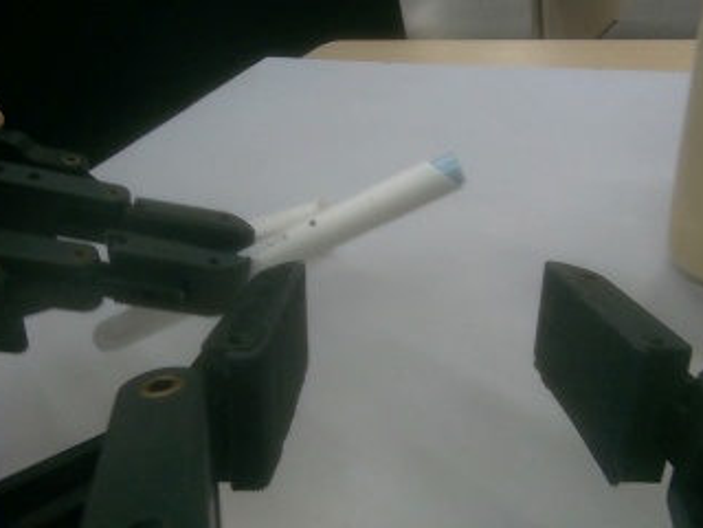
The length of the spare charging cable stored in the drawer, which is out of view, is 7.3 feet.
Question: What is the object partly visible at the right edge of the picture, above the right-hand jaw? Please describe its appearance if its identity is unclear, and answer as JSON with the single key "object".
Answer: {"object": "cream-coloured rounded object"}

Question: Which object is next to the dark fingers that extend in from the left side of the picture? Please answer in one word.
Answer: Pen

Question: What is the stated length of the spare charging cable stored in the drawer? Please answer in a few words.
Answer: 7.3 feet

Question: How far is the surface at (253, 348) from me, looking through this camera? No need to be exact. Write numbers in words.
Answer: Sixty-nine millimetres

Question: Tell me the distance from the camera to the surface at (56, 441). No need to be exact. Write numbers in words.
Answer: Two hundred thirty-four millimetres

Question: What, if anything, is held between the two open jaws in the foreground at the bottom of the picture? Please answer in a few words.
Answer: Nothing; the jaws are empty.

